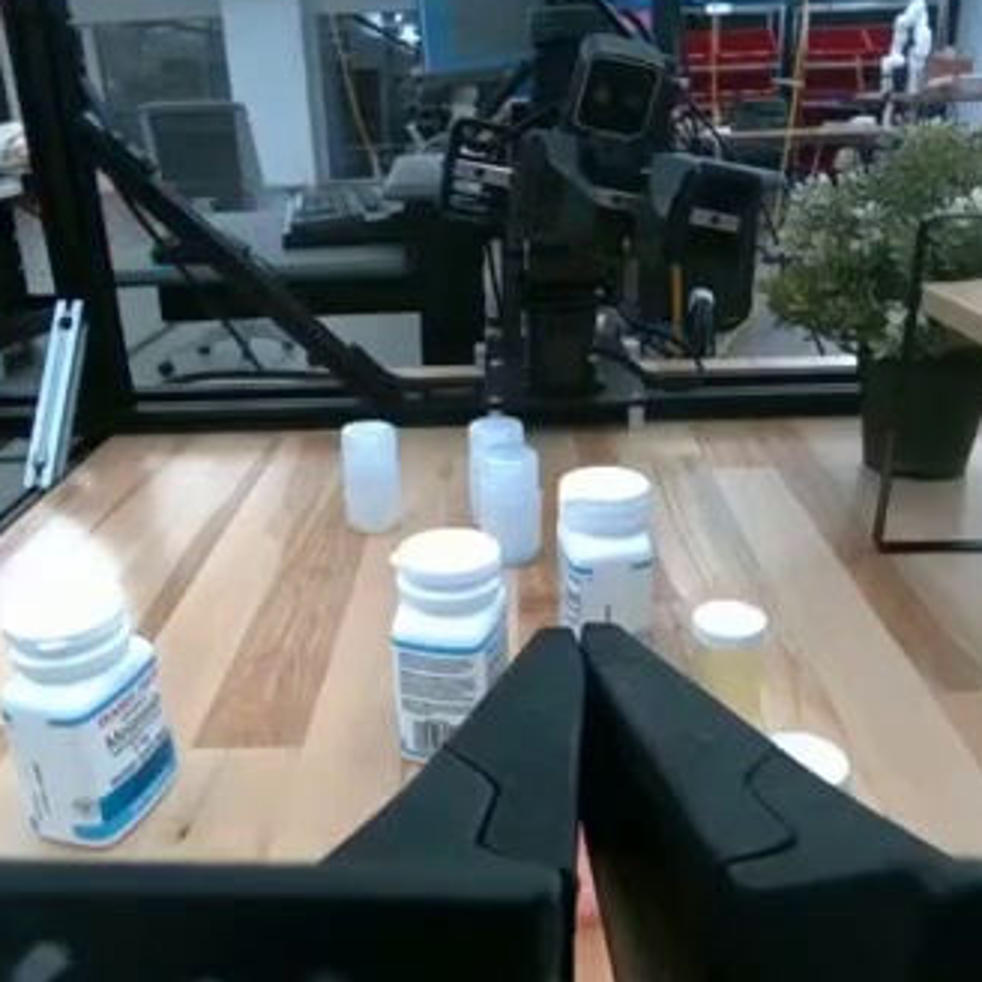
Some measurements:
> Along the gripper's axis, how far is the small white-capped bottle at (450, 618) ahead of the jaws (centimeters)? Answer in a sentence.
Looking down the gripper's axis, the fingertips are behind the small white-capped bottle at (450, 618) by 22.8 centimeters.
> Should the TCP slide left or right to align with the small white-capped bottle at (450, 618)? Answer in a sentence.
Relative to the end effector, the small white-capped bottle at (450, 618) falls on the left.
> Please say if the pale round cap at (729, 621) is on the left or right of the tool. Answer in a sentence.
Measured against the claw, the pale round cap at (729, 621) lies right.
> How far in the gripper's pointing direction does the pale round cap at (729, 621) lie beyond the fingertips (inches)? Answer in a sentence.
In the gripper's forward direction, the gap from the tips to the pale round cap at (729, 621) measures 8.9 inches.
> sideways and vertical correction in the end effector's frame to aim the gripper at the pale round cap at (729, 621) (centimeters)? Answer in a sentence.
The in-plane displacement from the gripper axis to the pale round cap at (729, 621) amounts to 8.0 centimeters right and 11.0 centimeters down.
